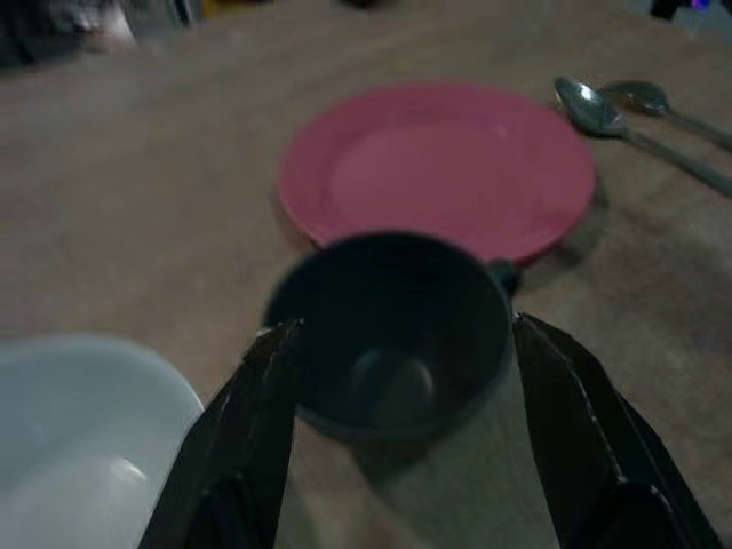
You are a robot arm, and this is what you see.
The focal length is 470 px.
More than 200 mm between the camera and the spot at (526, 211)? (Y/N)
Y
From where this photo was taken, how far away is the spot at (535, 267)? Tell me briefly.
Looks like 272 mm.
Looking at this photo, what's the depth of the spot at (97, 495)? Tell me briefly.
I'd estimate 197 mm.
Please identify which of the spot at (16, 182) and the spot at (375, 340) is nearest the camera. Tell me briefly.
The spot at (375, 340) is in front.
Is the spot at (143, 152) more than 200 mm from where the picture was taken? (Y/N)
Y
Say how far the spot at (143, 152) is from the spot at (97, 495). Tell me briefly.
Roughly 274 mm.
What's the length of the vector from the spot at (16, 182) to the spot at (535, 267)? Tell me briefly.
Estimated: 387 mm.
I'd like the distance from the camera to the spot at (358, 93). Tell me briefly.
That's 424 mm.
